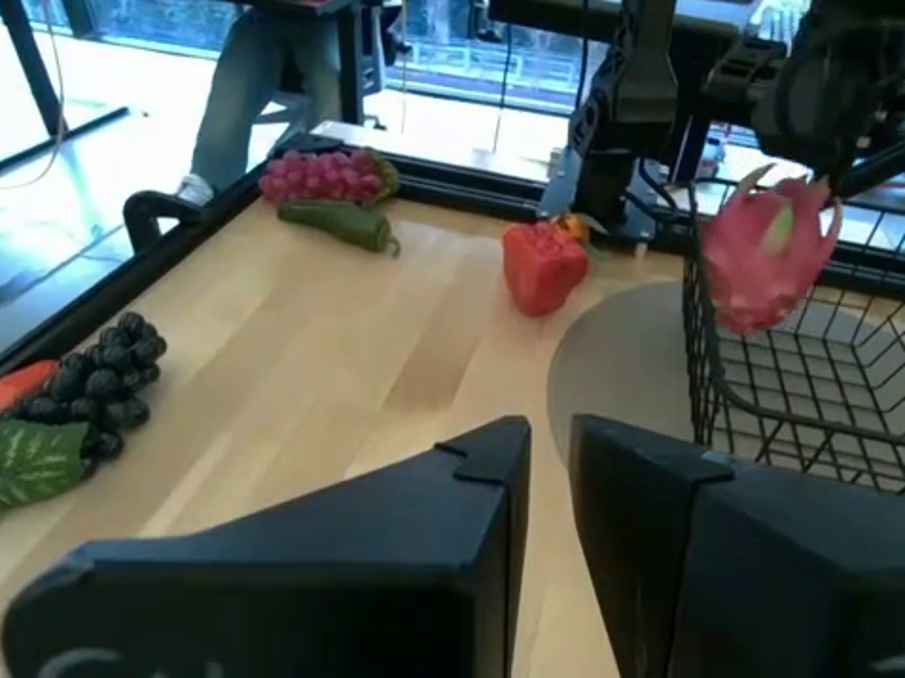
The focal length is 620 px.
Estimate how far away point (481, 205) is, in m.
0.695
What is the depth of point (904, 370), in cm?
54.7
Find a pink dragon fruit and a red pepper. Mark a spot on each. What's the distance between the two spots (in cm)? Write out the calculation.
Pink dragon fruit: pixel (767, 250), depth ≈ 44.1 cm
Red pepper: pixel (546, 252), depth ≈ 51.3 cm
Offset in the image plane ≈ 15.5 cm
Depth offset = 51.3 - 44.1 = 7.2 cm
Straight-line distance = √(offset in the image plane² + depth offset²) = √(15.5² + 7.2²) = 17.1 cm
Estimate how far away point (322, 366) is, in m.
0.477
